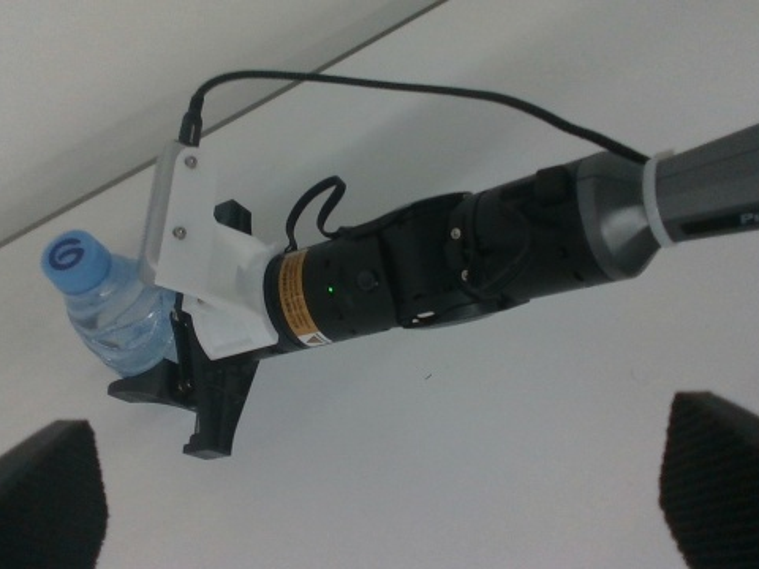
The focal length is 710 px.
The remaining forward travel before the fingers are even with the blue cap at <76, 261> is 25.6cm.
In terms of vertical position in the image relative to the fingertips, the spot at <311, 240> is further up.
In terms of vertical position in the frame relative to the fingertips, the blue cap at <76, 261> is further up.
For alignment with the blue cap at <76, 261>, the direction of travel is left.
